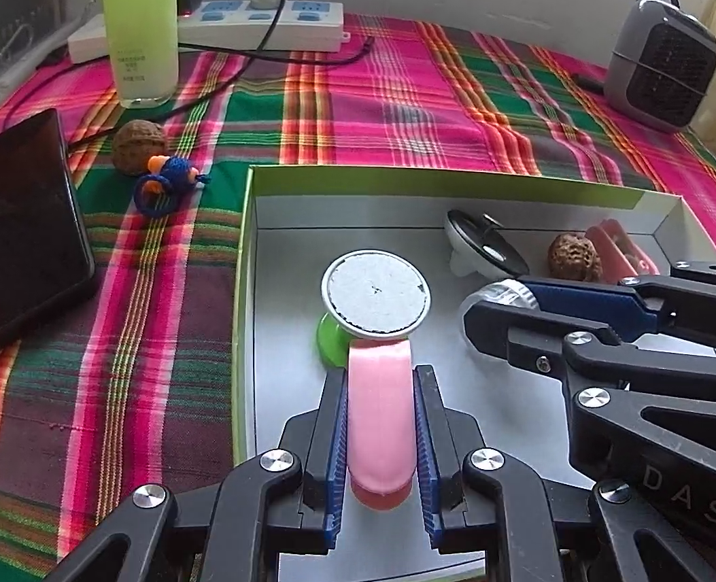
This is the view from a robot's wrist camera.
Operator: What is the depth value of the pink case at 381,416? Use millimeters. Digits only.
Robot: 107
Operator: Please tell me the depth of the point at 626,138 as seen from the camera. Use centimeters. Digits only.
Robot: 30.1
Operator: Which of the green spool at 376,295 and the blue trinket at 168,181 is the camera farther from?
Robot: blue trinket
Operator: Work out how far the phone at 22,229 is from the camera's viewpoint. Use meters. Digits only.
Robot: 0.151
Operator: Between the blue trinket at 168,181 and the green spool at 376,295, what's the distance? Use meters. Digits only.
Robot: 0.113
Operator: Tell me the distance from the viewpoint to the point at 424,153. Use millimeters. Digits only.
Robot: 228
